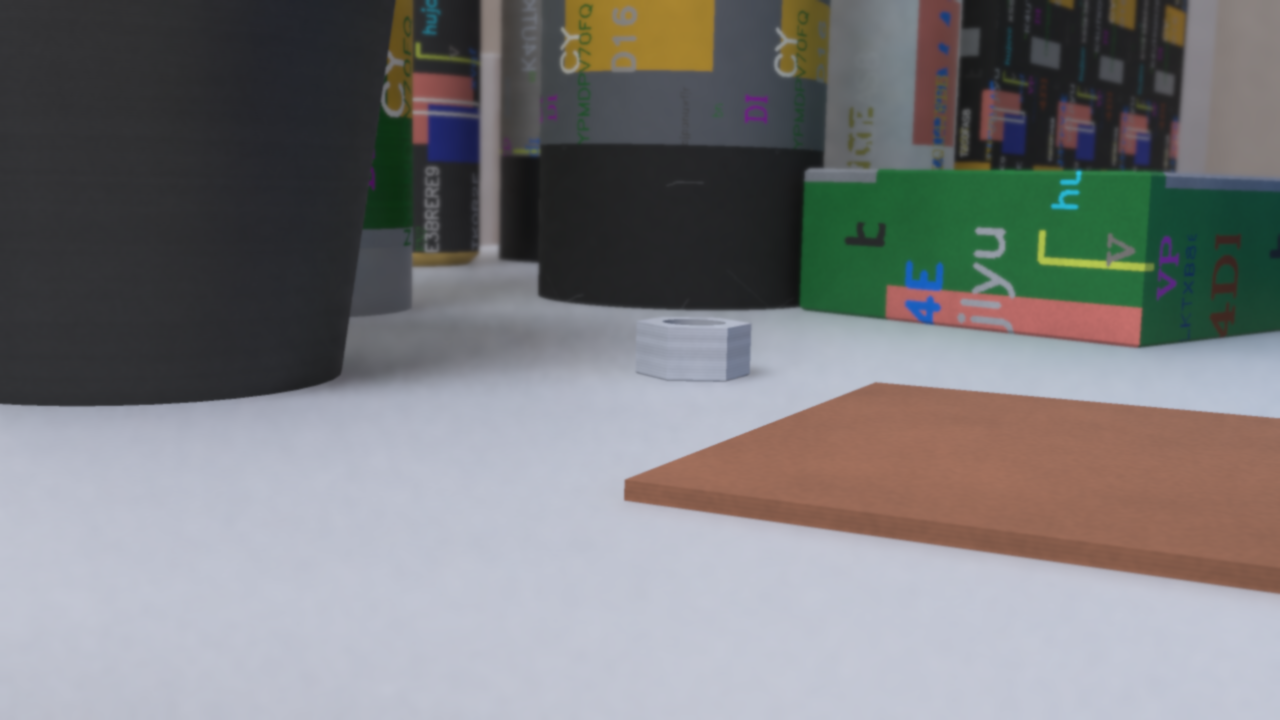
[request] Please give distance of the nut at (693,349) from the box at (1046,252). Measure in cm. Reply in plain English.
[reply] It's about 10.9 centimetres.
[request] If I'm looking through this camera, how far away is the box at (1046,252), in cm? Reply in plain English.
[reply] 28.5 centimetres, roughly.
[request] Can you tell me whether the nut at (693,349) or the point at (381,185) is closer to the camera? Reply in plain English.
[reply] The nut at (693,349) is closer to the camera.
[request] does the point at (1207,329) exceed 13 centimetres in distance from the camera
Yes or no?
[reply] yes
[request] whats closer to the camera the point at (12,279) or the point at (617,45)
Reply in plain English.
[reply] The point at (12,279), by the look of it.
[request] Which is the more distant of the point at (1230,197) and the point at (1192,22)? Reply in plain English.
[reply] Looks like the point at (1192,22).
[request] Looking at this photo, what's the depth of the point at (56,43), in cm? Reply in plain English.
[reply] Estimated at 16.4 centimetres.
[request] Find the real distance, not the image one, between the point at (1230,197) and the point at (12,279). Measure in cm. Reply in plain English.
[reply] 23.7 centimetres
